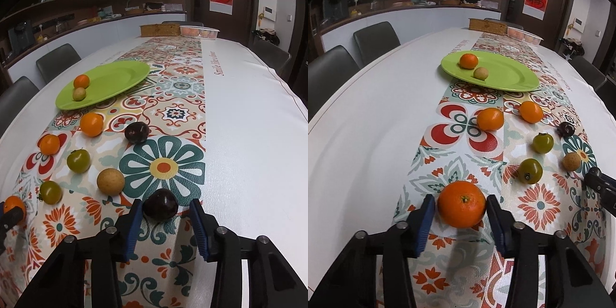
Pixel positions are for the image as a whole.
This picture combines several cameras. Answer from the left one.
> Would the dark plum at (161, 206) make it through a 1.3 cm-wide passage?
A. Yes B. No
B
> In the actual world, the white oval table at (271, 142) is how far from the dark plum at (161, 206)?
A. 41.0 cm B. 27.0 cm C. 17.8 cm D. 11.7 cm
C
